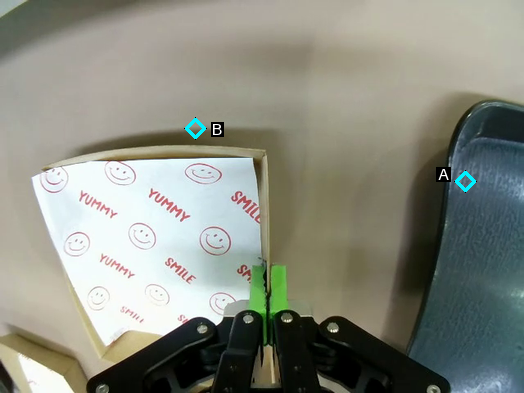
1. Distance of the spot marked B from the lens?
That's 14.2 cm.
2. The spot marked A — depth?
Its depth is about 13.7 cm.
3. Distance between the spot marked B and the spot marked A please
roughly 14.7 cm
